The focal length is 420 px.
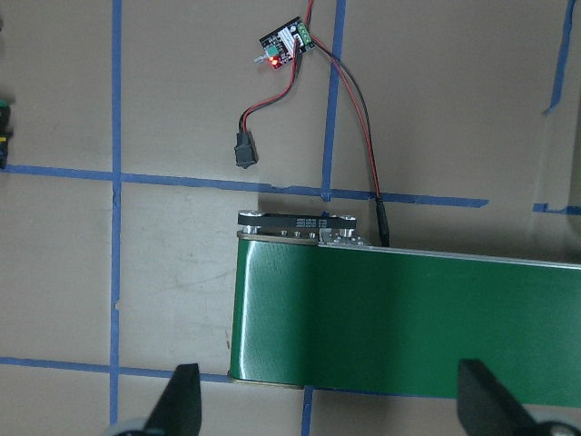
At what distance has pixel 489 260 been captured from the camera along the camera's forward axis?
416 mm

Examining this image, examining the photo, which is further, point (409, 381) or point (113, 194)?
point (113, 194)

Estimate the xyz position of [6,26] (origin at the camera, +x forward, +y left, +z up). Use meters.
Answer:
(0.459, 0.314, 0.212)

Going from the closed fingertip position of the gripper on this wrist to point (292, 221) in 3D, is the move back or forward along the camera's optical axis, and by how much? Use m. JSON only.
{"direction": "forward", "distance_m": 0.265}

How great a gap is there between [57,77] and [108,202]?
147mm

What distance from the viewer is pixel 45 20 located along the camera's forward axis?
457 mm

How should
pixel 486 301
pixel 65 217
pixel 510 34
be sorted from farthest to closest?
pixel 65 217
pixel 510 34
pixel 486 301

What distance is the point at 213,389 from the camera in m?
0.521

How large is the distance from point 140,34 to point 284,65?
0.528 ft

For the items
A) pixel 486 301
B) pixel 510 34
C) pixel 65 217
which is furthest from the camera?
pixel 65 217

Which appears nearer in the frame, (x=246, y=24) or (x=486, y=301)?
(x=486, y=301)

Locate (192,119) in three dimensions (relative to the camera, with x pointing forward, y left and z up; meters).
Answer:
(0.472, 0.112, 0.112)

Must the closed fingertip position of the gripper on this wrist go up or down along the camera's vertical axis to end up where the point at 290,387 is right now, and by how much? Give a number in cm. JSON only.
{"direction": "down", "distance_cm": 11.6}

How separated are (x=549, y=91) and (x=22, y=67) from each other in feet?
1.914

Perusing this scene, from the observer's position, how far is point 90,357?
0.517 metres

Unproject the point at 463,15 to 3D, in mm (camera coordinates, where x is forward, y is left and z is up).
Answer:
(450, -183, 218)

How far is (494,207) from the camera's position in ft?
1.578

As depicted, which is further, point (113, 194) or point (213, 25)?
point (113, 194)

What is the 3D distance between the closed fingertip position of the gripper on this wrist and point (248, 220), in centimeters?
26.9

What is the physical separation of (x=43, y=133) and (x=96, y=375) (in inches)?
11.68

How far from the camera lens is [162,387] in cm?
52.3

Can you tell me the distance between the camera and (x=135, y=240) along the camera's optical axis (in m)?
0.494

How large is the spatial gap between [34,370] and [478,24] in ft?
2.161

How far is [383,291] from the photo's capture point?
0.420 metres

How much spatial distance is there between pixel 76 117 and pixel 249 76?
0.200 m

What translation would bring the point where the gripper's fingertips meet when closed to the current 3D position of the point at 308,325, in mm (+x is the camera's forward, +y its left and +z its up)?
(265, -3, -50)

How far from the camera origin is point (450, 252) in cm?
49.1
